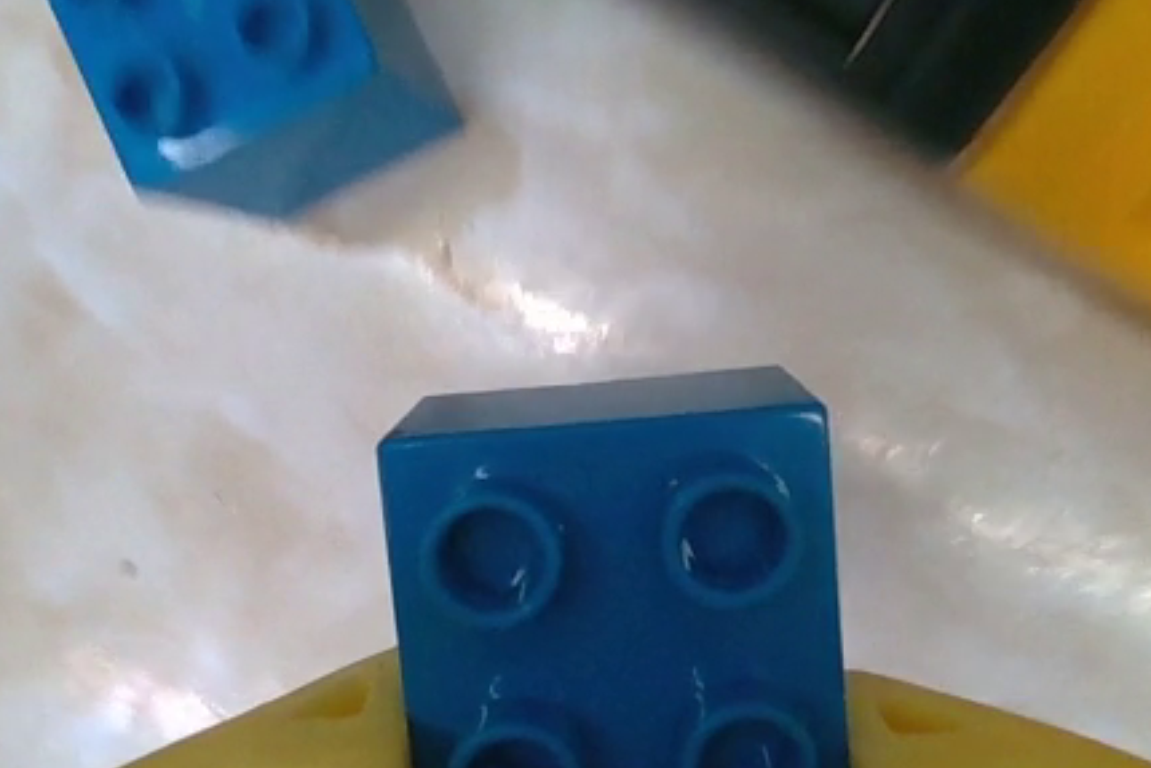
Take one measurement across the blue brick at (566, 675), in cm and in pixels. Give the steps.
Real size ≈ 3.0 cm
Edges: (405, 686), (840, 658)
Size in pixels = √((840 − 405)² + (686 − 658)²) = 436 px
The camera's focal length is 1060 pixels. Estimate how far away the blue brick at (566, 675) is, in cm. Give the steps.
Depth = focal length × real size / size in pixels = 1060 × 3.0 / 436 = 7.3 cm
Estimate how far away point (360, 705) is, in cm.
8.0
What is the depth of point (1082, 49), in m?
0.10
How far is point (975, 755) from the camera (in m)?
0.07
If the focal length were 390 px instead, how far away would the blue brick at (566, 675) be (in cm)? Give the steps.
Depth = focal length × real size / size in pixels = 390 × 3.0 / 436 = 2.7 cm
